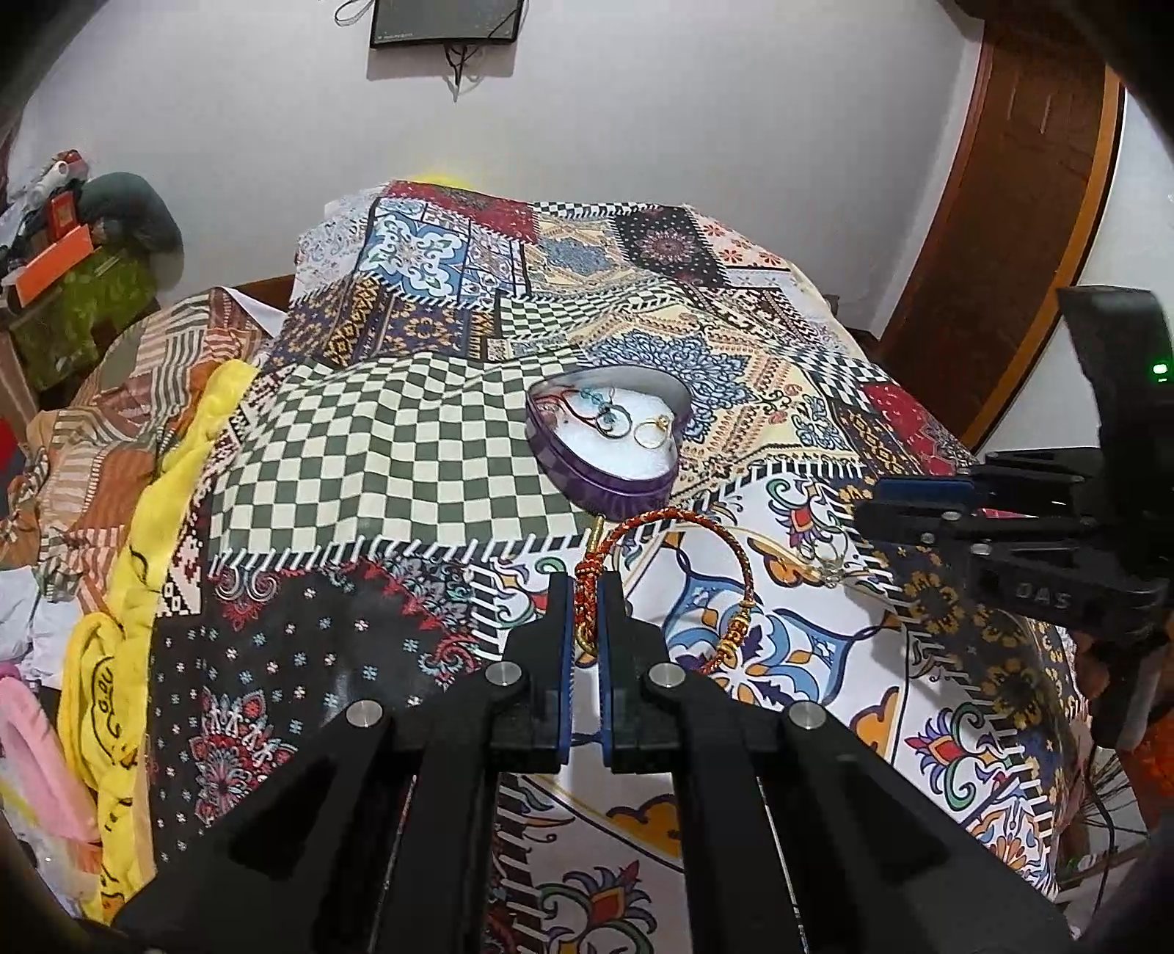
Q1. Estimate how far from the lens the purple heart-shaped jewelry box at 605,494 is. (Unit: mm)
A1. Depth: 237 millimetres.

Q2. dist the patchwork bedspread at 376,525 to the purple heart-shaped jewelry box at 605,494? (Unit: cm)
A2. 12.3 centimetres or so.

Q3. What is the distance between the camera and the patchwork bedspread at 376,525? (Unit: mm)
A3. Depth: 218 millimetres.

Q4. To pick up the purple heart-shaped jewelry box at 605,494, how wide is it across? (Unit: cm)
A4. Somewhere near 8.7 centimetres.

